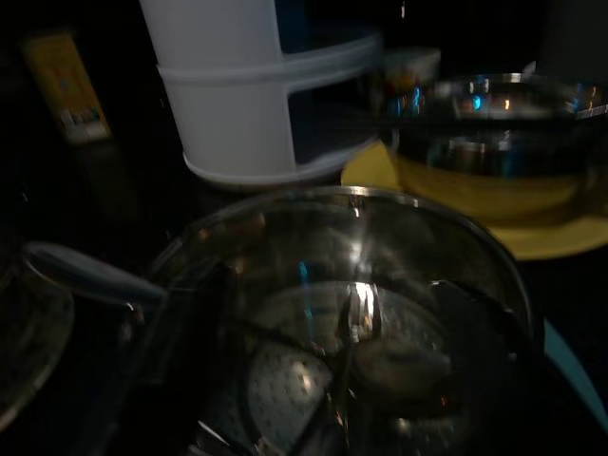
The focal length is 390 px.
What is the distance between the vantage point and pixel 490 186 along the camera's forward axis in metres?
0.259

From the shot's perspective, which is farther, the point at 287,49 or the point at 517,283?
the point at 287,49

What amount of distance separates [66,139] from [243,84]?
1.210 feet

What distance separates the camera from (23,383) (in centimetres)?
20.4

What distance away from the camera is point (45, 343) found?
0.739ft

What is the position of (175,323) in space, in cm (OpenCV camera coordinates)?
(-2.5, 2.0, 7.4)

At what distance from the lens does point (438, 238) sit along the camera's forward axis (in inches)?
7.21

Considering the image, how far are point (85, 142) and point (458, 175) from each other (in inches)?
20.97

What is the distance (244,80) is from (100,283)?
25.4cm

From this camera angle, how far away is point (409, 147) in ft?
0.910

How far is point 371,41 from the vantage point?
0.375m

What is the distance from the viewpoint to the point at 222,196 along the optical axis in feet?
1.304

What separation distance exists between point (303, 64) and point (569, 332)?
272mm

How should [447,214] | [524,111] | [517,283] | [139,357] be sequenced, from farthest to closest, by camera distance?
[524,111], [447,214], [517,283], [139,357]

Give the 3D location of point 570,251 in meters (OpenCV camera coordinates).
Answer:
(0.166, 0.019, 0.239)

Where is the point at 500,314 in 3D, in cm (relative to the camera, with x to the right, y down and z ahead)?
(4.2, 2.0, 8.2)

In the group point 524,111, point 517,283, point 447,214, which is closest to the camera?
point 517,283

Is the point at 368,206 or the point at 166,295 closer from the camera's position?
the point at 166,295

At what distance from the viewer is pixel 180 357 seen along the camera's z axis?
68 mm

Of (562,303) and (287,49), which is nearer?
(562,303)

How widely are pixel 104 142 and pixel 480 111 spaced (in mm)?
507

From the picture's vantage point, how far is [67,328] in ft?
0.786

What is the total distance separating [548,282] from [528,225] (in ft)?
0.155
